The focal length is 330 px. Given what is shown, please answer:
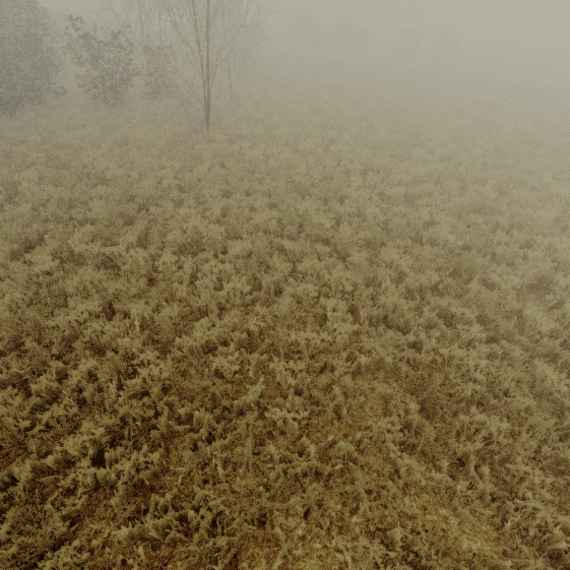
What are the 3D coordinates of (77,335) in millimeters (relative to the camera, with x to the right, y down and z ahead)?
(-3665, 881, 5797)

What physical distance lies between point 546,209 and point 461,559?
29.8ft

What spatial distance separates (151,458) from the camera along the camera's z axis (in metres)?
4.09

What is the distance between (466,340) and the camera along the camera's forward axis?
577 cm

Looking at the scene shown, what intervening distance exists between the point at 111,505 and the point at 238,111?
54.3ft

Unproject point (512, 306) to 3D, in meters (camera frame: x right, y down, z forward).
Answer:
(4.41, 0.40, 6.34)

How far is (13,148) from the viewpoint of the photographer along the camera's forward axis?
1174cm

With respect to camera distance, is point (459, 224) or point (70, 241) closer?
point (70, 241)

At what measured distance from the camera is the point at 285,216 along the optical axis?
886cm

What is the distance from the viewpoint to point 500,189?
9.83m

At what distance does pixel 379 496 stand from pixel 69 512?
11.8 ft

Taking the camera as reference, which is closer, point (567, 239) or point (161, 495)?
point (161, 495)

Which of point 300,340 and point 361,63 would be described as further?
point 361,63

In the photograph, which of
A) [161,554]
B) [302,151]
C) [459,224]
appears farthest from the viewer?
[302,151]

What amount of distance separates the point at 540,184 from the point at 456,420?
9655 mm

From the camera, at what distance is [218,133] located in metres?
12.5

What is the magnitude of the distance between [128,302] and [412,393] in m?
5.22

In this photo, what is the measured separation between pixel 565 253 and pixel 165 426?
8490 mm

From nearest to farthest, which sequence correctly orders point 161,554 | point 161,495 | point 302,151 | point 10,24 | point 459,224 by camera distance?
point 161,554
point 161,495
point 459,224
point 302,151
point 10,24

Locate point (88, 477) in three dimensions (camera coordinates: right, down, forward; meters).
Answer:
(-2.23, 2.17, 3.81)

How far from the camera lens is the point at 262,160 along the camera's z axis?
1131cm

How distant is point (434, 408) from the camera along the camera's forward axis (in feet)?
16.3
